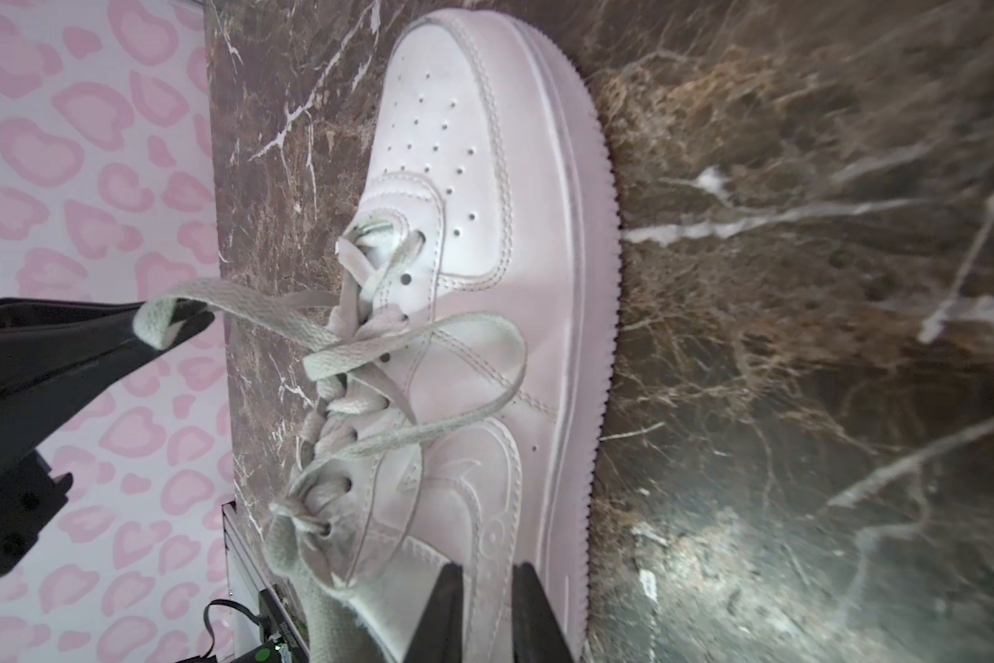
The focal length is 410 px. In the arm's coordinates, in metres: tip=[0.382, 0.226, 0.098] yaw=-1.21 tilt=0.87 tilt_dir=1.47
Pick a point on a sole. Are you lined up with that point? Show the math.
Sole: pixel (570, 112)
Spot straight below the gripper: (648, 474)
Offset right in the picture ≈ -0.022 m
Offset up in the picture ≈ 0.122 m
Picture right, in the arm's axes = (cos(yaw), sin(yaw)) = (cos(-1.21), sin(-1.21)) = (0.353, -0.936)
Picture up, in the arm's axes = (-sin(yaw), cos(yaw)) = (0.936, 0.353)
Move = offset right · picture right + offset up · picture up = -0.022 · (0.353, -0.936) + 0.122 · (0.936, 0.353) = (0.106, 0.064) m
New position = tip + move = (0.382, 0.226) + (0.106, 0.064) = (0.488, 0.290) m
Length of the move = √(0.106² + 0.064²) = 0.124 m
Lined up (within 0.02 m)? 0.124 ≥ 0.02, so no
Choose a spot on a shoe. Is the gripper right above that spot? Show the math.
Shoe: pixel (457, 363)
Spot straight below the gripper: (648, 474)
Offset right in the picture ≈ -0.036 m
Offset up in the picture ≈ 0.043 m
Picture right, in the arm's axes = (cos(yaw), sin(yaw)) = (cos(-1.21), sin(-1.21)) = (0.353, -0.936)
Picture up, in the arm's axes = (-sin(yaw), cos(yaw)) = (0.936, 0.353)
Move = offset right · picture right + offset up · picture up = -0.036 · (0.353, -0.936) + 0.043 · (0.936, 0.353) = (0.028, 0.049) m
New position = tip + move = (0.382, 0.226) + (0.028, 0.049) = (0.410, 0.275) m
Length of the move = √(0.028² + 0.049²) = 0.056 m
Lined up (within 0.02 m)? 0.056 ≥ 0.02, so no
